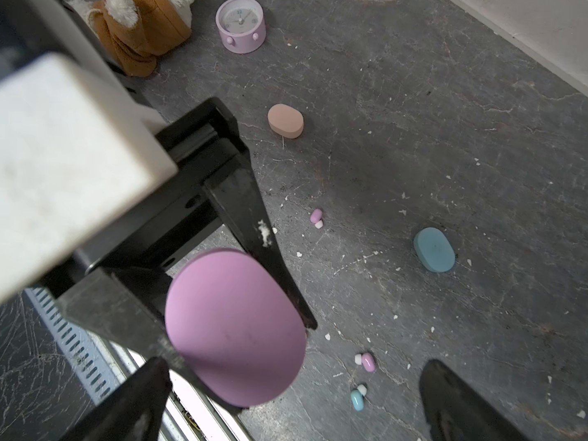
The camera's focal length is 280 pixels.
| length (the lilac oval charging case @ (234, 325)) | 5.9 cm |
